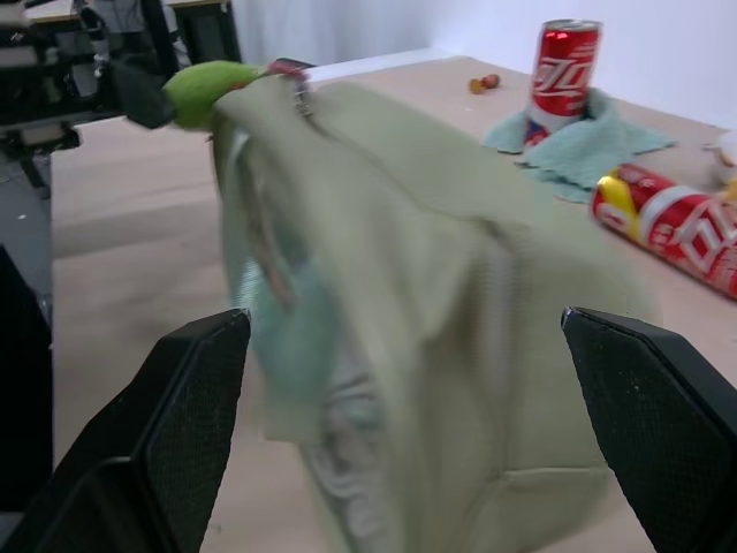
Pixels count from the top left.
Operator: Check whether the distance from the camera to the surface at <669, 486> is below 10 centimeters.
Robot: Yes.
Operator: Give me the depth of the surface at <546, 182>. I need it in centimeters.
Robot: 45.6 centimeters.
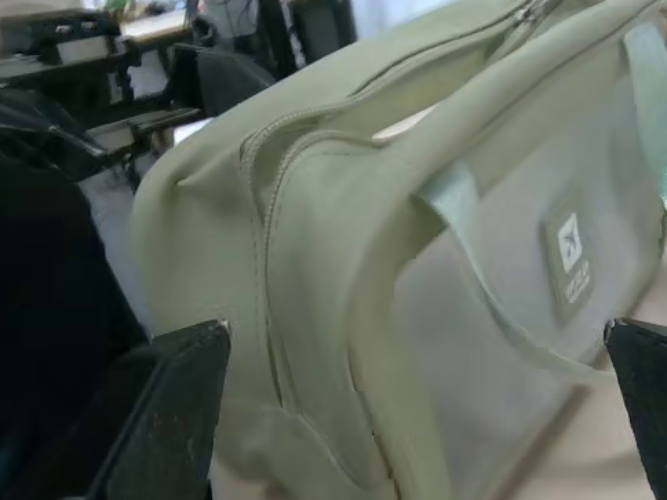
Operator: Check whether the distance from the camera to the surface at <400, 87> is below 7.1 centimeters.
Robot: No.
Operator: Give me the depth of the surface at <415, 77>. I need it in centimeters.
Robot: 18.2 centimeters.
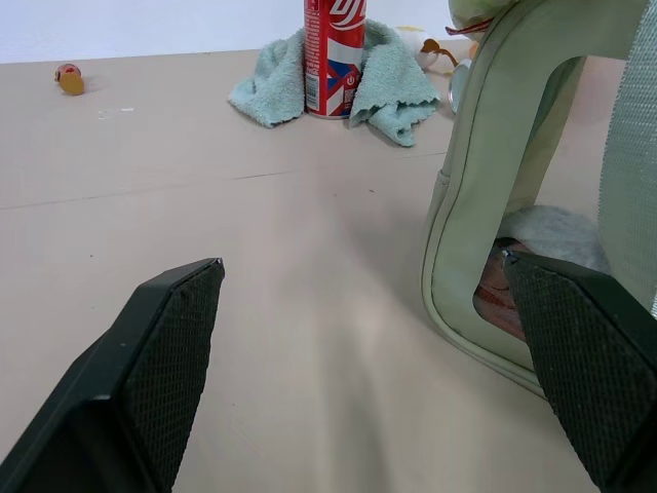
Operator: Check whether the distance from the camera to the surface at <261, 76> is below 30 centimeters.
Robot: No.
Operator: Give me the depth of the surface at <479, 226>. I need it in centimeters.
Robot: 17.4 centimeters.
